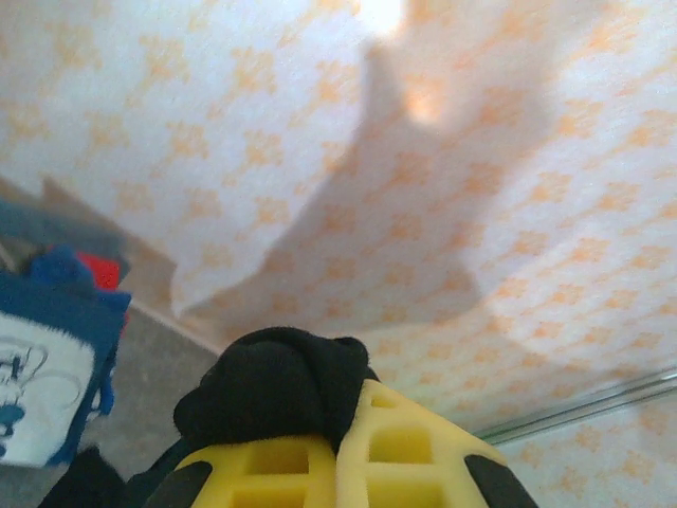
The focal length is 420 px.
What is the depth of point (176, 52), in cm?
44.0
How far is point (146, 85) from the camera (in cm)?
46.2
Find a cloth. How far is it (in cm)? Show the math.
Position in the image: (59, 336)
Edges: (61, 291), (61, 461)
Span in pixels = 461 − 291 = 170 px
Real span ≈ 17.6 cm
Depth = focal length × real span ÷ span in pixels = 420 × 17.6 ÷ 170 = 43.5 cm
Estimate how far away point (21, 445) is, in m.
0.398
